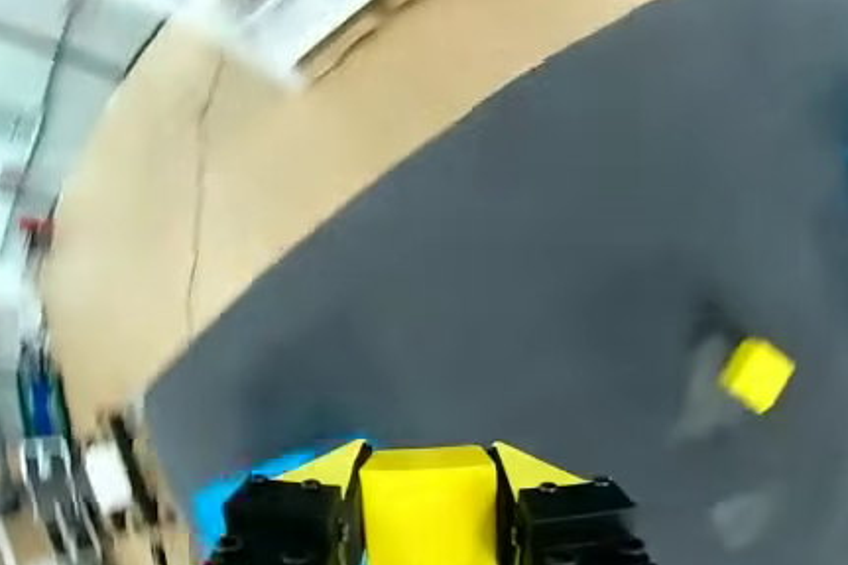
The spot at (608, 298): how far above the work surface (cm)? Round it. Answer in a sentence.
Its height is 0 cm.
